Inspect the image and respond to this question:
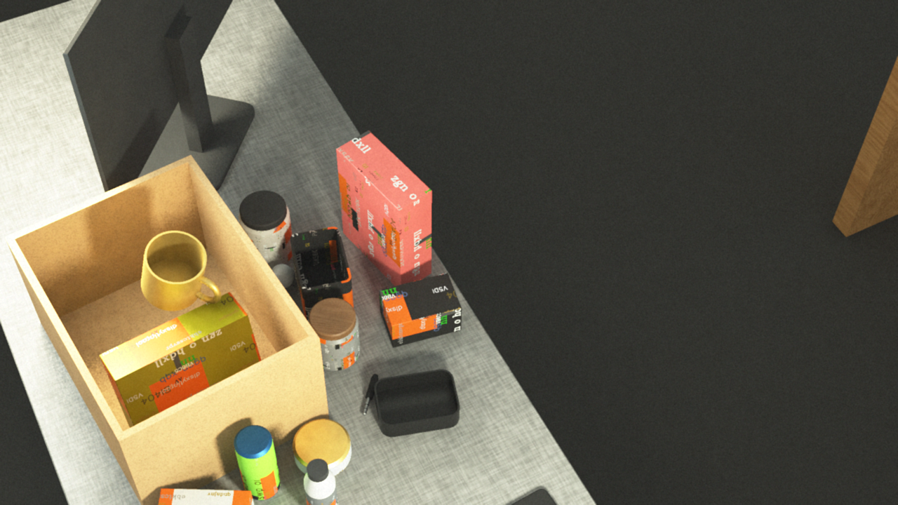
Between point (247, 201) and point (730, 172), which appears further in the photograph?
point (730, 172)

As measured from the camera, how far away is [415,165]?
137.53 inches

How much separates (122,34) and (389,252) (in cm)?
52.5

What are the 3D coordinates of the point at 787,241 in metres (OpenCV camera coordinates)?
(0.872, -0.028, 3.352)

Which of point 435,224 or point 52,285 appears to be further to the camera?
point 435,224

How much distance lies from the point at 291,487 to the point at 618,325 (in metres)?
1.446

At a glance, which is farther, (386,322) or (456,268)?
(456,268)

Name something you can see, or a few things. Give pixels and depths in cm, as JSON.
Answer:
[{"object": "ball", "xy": [284, 274], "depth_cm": 209.2}, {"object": "can", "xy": [257, 461], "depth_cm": 179.6}]

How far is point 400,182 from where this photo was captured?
6.503 ft

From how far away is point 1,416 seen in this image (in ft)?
9.879

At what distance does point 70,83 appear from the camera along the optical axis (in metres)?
2.394

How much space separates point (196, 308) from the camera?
75.02 inches

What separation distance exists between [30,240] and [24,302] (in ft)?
0.701

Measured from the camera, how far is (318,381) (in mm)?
1879

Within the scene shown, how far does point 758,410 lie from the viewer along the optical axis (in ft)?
9.996

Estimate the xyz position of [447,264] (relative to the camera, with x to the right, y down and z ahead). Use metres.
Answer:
(-0.004, 0.031, 3.293)

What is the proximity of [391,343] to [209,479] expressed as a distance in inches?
13.95

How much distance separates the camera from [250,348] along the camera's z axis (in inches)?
75.69
